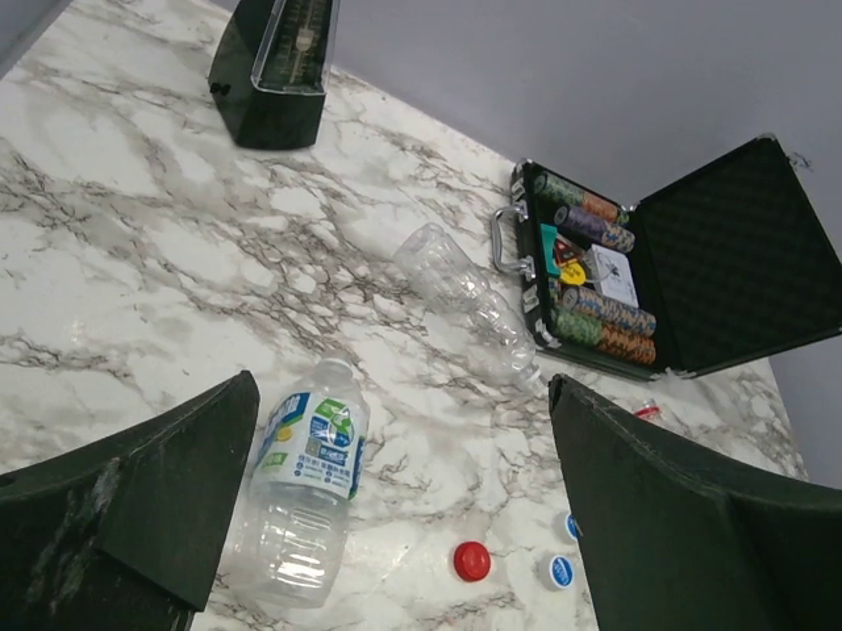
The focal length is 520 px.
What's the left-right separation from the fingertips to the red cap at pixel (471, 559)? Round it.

5cm right.

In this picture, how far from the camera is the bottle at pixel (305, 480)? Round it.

35cm.

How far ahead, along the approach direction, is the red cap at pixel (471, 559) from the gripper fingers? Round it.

4cm.

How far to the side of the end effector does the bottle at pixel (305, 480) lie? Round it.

7cm left.

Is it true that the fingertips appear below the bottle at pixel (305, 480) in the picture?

No.

